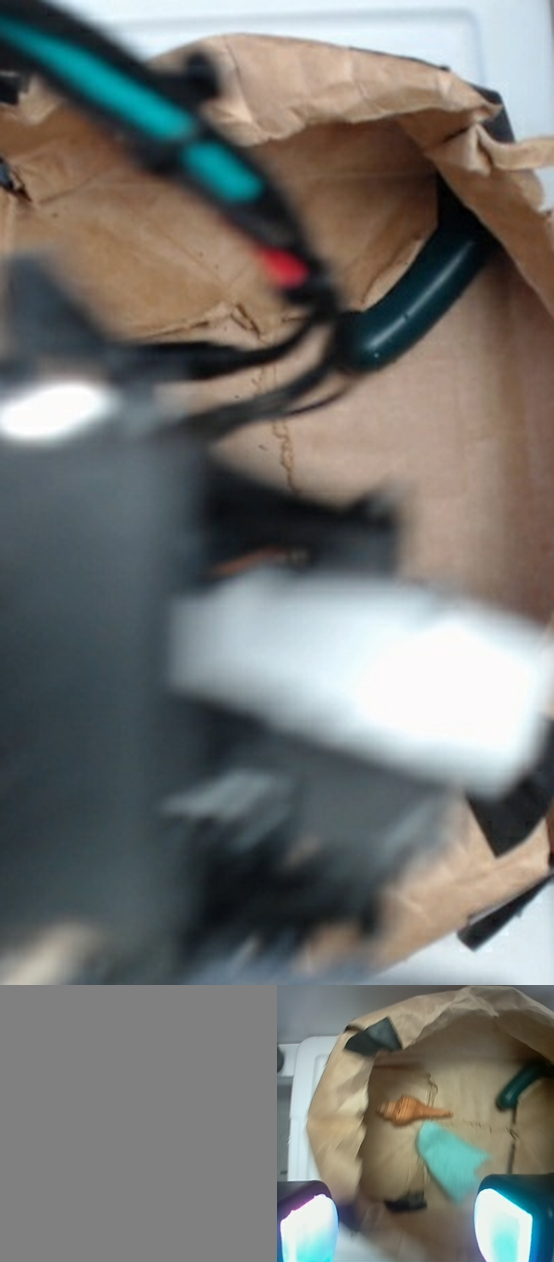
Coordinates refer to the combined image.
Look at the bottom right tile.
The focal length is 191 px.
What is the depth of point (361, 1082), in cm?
12.9
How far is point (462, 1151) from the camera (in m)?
0.203
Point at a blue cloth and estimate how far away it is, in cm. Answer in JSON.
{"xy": [450, 1160], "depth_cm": 20.2}
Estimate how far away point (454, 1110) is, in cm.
23.3
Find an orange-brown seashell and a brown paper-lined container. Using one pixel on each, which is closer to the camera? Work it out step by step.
Orange-brown seashell: at (408, 1111), depth ~ 20.7 cm
Brown paper-lined container: at (333, 1118), depth ~ 13.5 cm
Compare the depths: 13.5 < 20.7
Closer: brown paper-lined container
